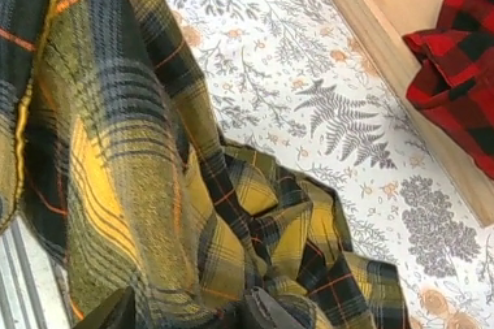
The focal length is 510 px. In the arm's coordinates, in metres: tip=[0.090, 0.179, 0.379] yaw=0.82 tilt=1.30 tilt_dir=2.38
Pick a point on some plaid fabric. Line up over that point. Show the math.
Plaid fabric: at (64, 81)
Spot straight below the gripper: (189, 287)
Error right in the picture ≈ -0.039 m
Error up in the picture ≈ 0.059 m
Picture right, in the arm's axes = (cos(yaw), sin(yaw)) = (cos(0.82), sin(0.82)) = (0.682, 0.731)
Picture up, in the arm's axes = (-sin(yaw), cos(yaw)) = (-0.731, 0.682)
Move = error right × picture right + error up × picture up = -0.039 × (0.682, 0.731) + 0.059 × (-0.731, 0.682) = (-0.070, 0.012) m
Target = tip + move = (0.090, 0.179) + (-0.070, 0.012) = (0.020, 0.191) m
Distance to move = √((-0.070)² + 0.012²) = 0.071 m
Lined up before moving (within 0.02 m)? 0.071 ≥ 0.02, so no
